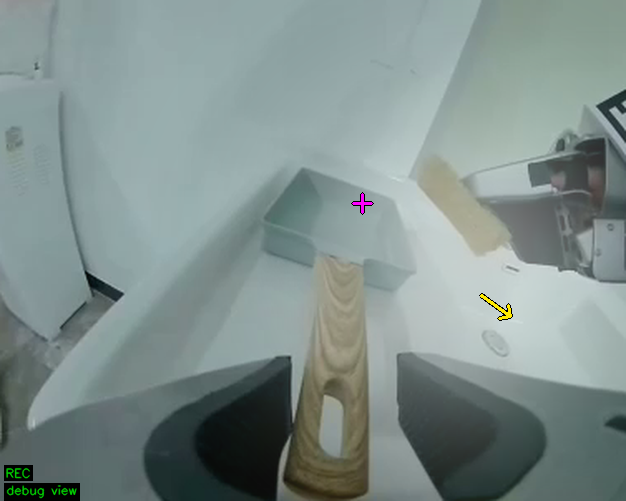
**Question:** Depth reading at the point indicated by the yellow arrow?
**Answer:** About 47 cm

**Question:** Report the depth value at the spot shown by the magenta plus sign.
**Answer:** About 40 cm

